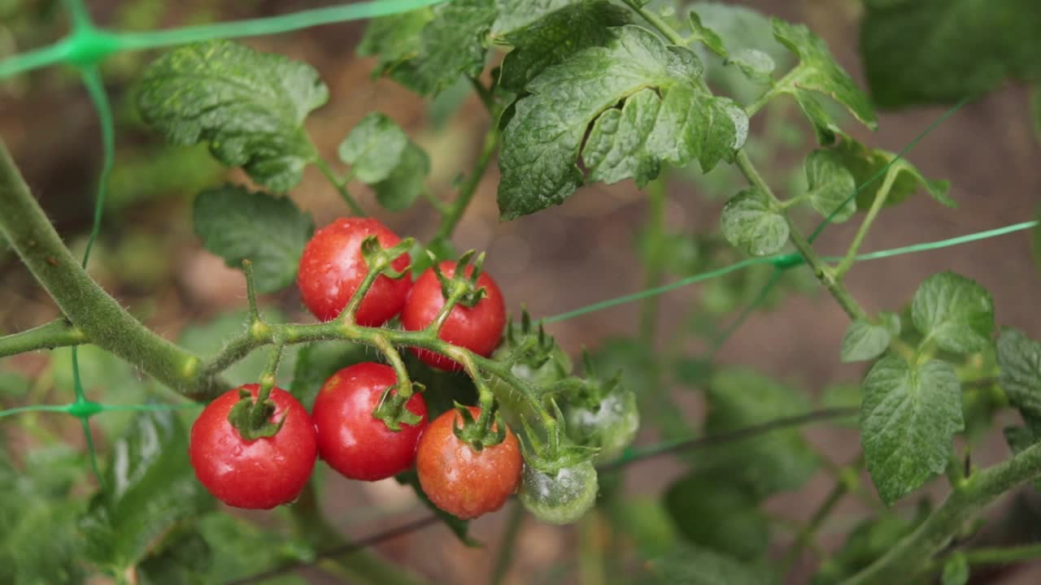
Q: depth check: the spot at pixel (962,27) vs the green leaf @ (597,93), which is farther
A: the spot at pixel (962,27)
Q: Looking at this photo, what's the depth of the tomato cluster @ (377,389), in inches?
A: about 12.0 in
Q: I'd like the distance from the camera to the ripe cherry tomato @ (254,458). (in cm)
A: about 29.6 cm
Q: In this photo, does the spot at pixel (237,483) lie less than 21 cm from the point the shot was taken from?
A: no
